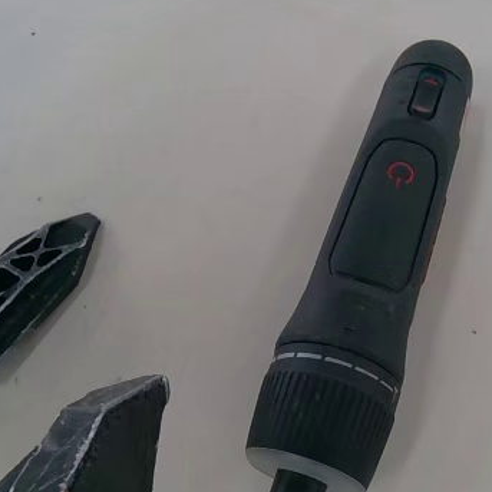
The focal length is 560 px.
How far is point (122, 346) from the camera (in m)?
0.18
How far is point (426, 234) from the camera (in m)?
0.17
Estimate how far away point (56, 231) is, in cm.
19.5
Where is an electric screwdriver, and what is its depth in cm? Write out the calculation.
Location: (373, 291)
Opposite edges: (290, 319), (404, 351)
Span in pixels = √((404 - 290)² + (351 - 319)²) = 118 px
True span ≈ 3.2 cm
Distance = focal length · true span / span in pixels = 560 · 3.2 / 118 = 15.2 cm
